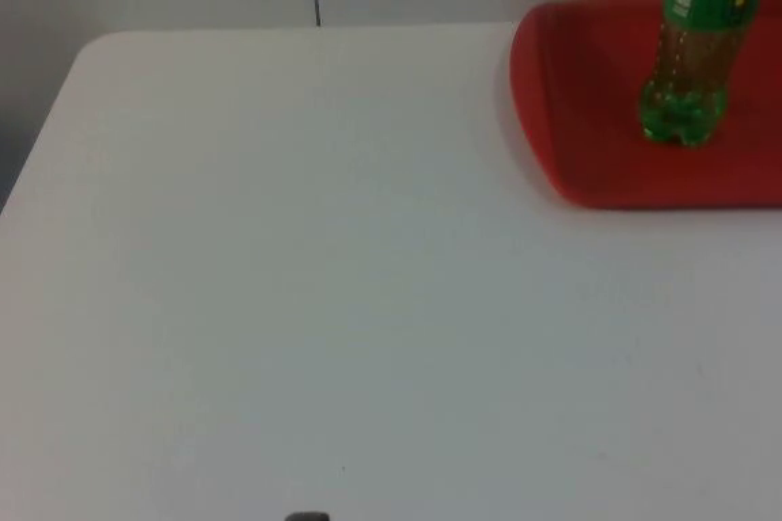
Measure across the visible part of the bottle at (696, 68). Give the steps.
Actual span ≈ 4.8 cm
Opposite edges: (656, 59), (727, 75)
Apparent span = sqrt((727 - 656)^2 + (75 - 59)^2) = 73 px
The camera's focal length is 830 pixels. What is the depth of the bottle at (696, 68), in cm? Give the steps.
Distance = focal length * actual span / apparent span = 830 * 4.8 / 73 = 54.6 cm
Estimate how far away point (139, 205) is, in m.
0.605
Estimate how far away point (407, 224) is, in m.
0.576
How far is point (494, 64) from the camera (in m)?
0.694
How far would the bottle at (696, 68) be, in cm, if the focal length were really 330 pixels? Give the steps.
Distance = focal length * actual span / apparent span = 330 * 4.8 / 73 = 21.7 cm
